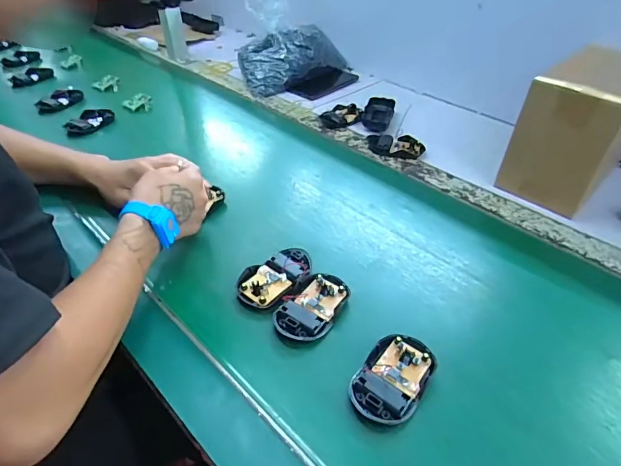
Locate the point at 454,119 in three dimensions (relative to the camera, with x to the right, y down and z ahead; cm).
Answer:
(30.0, -23.8, 86.9)

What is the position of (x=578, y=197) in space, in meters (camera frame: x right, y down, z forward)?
(0.361, -0.048, 0.561)

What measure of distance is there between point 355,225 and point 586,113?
313 millimetres

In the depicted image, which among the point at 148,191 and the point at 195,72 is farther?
the point at 195,72

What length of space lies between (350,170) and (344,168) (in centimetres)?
1.5

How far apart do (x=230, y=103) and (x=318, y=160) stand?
286 millimetres

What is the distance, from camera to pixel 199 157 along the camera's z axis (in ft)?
2.378

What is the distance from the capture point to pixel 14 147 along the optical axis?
559mm

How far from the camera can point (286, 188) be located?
2.102 feet

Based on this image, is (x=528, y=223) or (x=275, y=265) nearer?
(x=275, y=265)

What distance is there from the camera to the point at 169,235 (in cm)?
46.1

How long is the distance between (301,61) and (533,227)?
0.586 meters

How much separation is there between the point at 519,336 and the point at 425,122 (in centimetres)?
55.7

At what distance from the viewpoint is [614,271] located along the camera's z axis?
1.645 ft

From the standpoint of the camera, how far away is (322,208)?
605 millimetres

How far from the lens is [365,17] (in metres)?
1.265

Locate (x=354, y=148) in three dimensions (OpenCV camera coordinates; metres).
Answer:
(0.077, -0.147, 0.727)

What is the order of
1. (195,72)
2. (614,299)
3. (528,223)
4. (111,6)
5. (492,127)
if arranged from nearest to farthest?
(614,299), (528,223), (492,127), (195,72), (111,6)

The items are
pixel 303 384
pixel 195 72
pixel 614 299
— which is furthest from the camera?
pixel 195 72

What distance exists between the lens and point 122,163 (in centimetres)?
58.1

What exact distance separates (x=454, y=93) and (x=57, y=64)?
3.406ft

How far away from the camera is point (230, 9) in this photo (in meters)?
1.318

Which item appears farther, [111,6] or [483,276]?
[111,6]
